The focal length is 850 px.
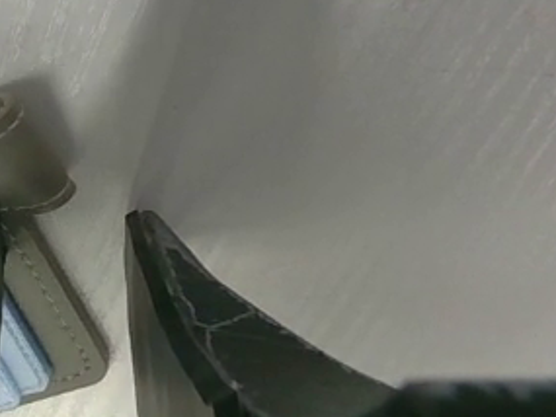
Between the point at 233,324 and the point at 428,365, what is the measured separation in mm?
81

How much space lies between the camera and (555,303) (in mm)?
163

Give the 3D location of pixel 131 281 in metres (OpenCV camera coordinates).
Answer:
(-0.025, 0.012, 0.142)

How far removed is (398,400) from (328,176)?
0.111 meters

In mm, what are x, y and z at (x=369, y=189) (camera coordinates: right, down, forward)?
(14, -3, 150)

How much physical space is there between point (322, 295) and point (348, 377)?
77 mm

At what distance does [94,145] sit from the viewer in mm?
142

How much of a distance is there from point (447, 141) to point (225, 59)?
3.8 cm

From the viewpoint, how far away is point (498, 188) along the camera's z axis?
0.151m

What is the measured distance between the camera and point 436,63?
0.139 meters

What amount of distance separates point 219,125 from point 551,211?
2.21 inches

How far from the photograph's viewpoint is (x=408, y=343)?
16.7 cm

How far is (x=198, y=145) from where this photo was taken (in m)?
0.144

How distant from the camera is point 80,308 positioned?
0.158m

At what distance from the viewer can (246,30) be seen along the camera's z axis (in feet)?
0.440

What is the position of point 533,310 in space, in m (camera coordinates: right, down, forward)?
(0.043, 0.017, 0.164)

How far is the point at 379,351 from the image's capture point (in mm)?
167
